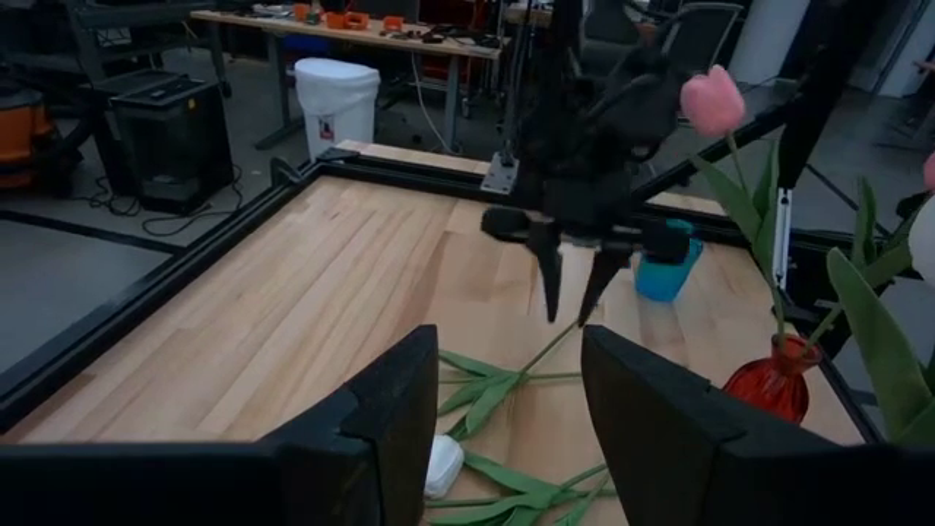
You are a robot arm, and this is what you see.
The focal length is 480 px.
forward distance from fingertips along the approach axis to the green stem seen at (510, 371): 0.311 meters
